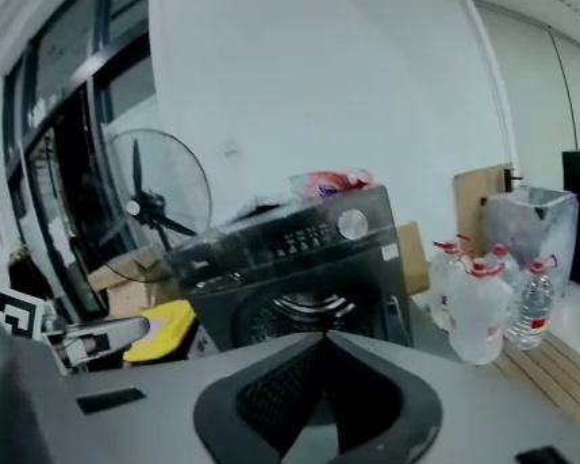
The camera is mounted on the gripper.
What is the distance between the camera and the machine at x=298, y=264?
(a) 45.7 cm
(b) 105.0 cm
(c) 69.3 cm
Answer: (a)
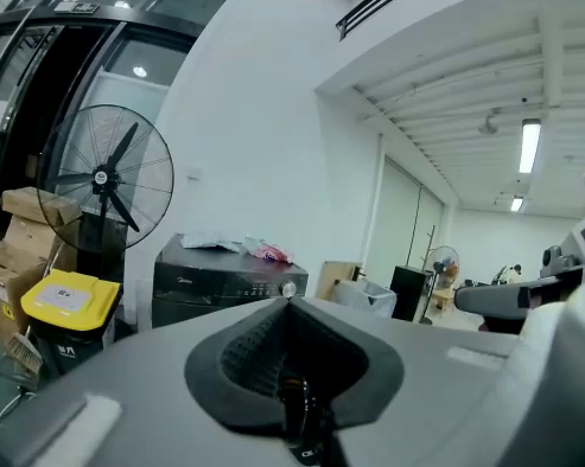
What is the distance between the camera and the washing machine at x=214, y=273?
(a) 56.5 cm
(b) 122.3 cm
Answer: (a)
